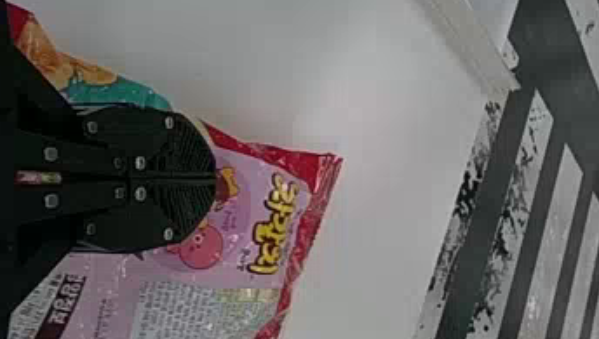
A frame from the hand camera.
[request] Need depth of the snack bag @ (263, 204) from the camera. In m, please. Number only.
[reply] 0.263
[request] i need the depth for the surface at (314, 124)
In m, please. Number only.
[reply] 0.350
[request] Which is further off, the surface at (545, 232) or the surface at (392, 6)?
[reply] surface at (545, 232)
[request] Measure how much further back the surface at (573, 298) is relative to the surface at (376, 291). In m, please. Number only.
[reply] 2.710
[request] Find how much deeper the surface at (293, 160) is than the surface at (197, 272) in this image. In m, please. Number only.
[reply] 0.045
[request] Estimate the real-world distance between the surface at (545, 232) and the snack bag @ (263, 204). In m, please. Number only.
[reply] 3.026
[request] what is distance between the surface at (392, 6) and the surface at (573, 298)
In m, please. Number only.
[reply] 3.827
